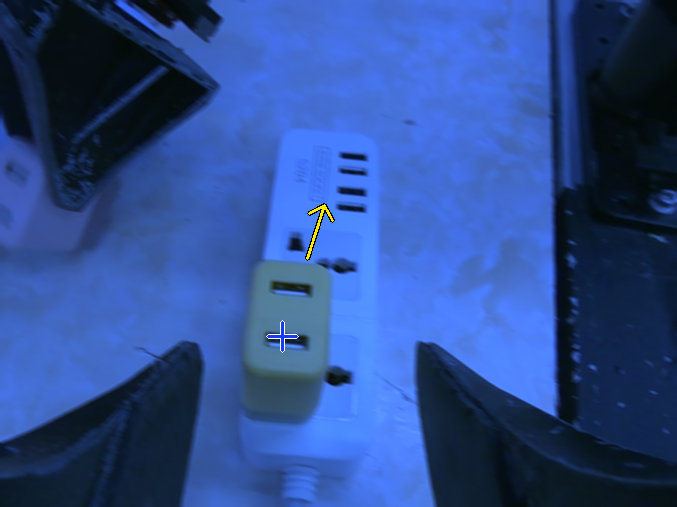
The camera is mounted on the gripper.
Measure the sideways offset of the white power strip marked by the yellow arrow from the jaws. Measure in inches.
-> right 0.3 inches
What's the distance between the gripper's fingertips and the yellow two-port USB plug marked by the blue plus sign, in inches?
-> 0.4 inches
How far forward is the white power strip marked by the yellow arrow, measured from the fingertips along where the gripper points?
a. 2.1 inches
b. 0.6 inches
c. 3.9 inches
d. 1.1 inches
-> c
